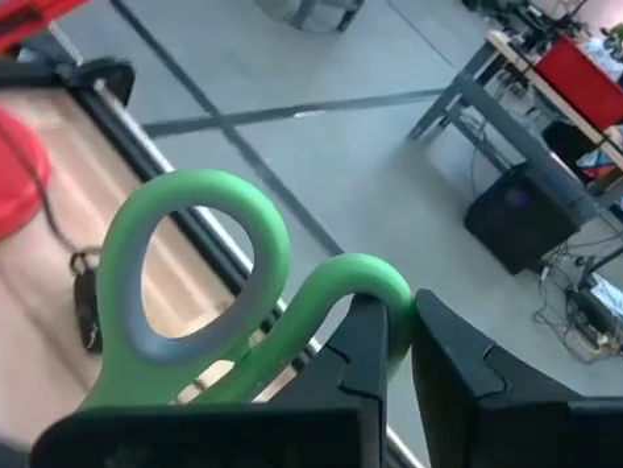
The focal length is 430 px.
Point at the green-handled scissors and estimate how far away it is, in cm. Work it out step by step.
Position in the image: (154, 363)
Endpoints: (97, 289), (403, 280)
Span in pixels = √((403 − 97)² + (289 − 280)²) = 306 px
Actual span ≈ 7.2 cm
Distance = focal length × actual span ÷ span in pixels = 430 × 7.2 ÷ 306 = 10.1 cm
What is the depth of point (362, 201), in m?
2.207
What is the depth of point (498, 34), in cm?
254.1
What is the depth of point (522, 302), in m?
2.469
